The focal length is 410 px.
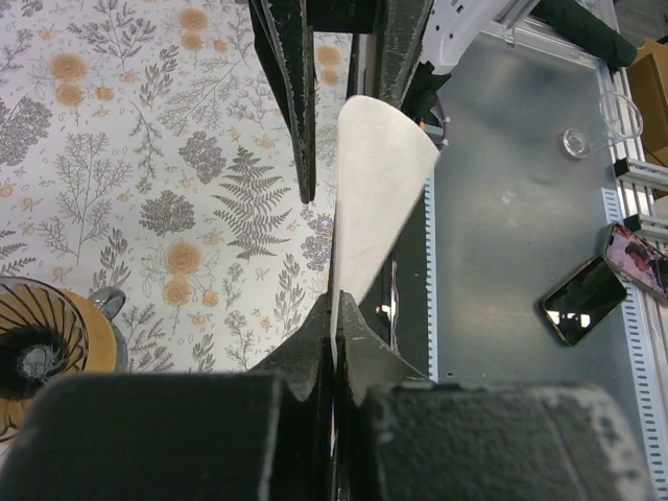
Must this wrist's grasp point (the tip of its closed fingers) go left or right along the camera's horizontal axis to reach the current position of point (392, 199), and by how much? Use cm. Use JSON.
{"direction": "right", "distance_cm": 2.0}

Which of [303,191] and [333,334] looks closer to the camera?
[333,334]

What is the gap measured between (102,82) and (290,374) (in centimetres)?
57.8

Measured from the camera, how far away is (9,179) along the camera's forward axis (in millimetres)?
451

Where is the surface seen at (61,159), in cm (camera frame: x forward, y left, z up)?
(47.3, 32.7, 10.8)

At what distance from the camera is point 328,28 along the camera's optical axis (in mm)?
173

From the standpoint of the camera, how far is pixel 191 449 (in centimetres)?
3.0

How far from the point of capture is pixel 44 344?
13.22 inches

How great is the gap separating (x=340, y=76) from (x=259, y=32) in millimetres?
502

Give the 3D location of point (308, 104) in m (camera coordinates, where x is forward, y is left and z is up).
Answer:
(0.134, 0.010, 0.048)

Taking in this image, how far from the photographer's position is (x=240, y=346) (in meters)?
0.471

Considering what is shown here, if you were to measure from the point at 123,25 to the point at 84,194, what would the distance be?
0.254 meters

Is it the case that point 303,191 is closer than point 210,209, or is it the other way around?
point 303,191

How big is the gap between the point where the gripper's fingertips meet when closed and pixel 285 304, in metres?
0.360

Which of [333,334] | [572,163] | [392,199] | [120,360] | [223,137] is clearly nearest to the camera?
[333,334]

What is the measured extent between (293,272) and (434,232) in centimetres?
21.7

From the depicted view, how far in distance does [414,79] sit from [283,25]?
40.0 centimetres

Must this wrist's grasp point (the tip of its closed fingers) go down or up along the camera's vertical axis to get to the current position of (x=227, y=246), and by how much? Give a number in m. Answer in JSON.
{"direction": "up", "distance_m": 0.026}

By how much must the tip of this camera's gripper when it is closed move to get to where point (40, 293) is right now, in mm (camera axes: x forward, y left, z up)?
(146, 217, -11)

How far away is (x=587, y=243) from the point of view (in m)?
0.676

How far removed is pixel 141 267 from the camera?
46.4 cm

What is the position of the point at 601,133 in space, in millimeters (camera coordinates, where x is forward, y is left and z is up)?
(771, -498, 226)

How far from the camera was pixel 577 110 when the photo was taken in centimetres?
77.5

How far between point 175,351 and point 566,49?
2.970ft

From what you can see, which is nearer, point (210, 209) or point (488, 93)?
point (210, 209)

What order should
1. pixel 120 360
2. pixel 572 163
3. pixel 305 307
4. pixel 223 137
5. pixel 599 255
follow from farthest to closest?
pixel 572 163 → pixel 599 255 → pixel 223 137 → pixel 305 307 → pixel 120 360

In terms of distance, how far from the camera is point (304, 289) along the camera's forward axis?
51.3cm
